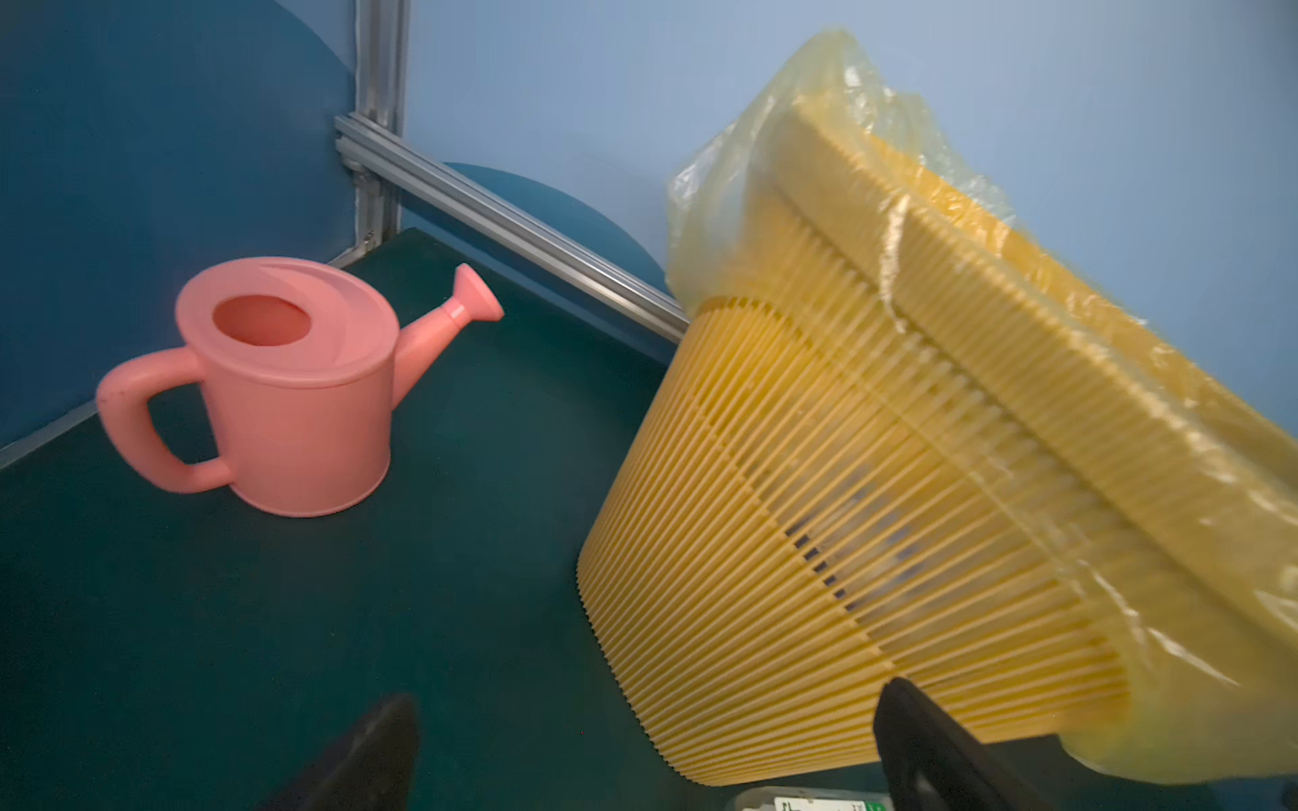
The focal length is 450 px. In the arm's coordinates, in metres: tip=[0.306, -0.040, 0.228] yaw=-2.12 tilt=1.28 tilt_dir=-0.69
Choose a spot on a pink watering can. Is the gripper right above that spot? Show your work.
Pink watering can: at (299, 359)
Going straight down, the gripper lands: below the image
Gap right in the image ≈ -0.137 m
Gap up in the image ≈ 0.163 m
Image right, in the arm's axes = (cos(yaw), sin(yaw)) = (cos(-2.12), sin(-2.12)) = (-0.522, -0.853)
Image up, in the arm's axes = (-sin(yaw), cos(yaw)) = (0.853, -0.522)
Move = gap right · image right + gap up · image up = -0.137 · (-0.522, -0.853) + 0.163 · (0.853, -0.522) = (0.211, 0.032) m
New position = tip + move = (0.306, -0.040) + (0.211, 0.032) = (0.517, -0.008) m
Distance to move = √(0.211² + 0.032²) = 0.213 m
Lined up (within 0.02 m)? 0.213 ≥ 0.02, so no
